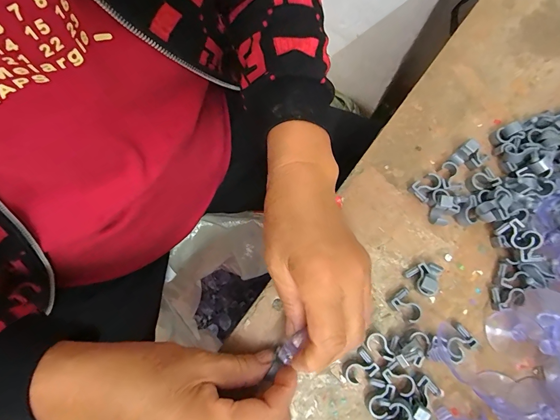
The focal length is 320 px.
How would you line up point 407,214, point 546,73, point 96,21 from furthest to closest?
point 546,73 → point 407,214 → point 96,21

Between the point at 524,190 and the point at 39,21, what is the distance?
349 mm

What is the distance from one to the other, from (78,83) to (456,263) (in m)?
0.31

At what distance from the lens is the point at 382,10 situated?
627 mm

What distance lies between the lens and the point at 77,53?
17.7 cm

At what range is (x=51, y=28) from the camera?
0.16 meters

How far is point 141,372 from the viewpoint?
0.627 ft

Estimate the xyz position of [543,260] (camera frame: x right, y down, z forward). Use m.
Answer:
(0.208, 0.040, 0.249)

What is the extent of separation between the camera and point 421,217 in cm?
27.3

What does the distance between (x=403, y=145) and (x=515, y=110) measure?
0.11 m

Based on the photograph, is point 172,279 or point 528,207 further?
point 172,279

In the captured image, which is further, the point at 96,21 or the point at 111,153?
the point at 111,153

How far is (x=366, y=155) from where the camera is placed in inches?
11.15

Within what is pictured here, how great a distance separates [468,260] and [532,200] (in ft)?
0.23

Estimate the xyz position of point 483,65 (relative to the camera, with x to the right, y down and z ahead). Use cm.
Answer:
(19.9, -14.2, 30.9)

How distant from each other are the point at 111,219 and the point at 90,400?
0.459 ft

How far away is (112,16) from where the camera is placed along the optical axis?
18.8cm

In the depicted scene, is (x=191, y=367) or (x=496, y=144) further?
(x=496, y=144)

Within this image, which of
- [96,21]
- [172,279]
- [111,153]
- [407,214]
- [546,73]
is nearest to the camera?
[96,21]

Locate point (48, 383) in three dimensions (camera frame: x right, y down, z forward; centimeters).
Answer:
(-13.5, 10.1, 18.4)

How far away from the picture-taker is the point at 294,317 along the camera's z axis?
218 millimetres

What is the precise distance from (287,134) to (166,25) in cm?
11.0

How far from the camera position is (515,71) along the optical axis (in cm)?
30.7
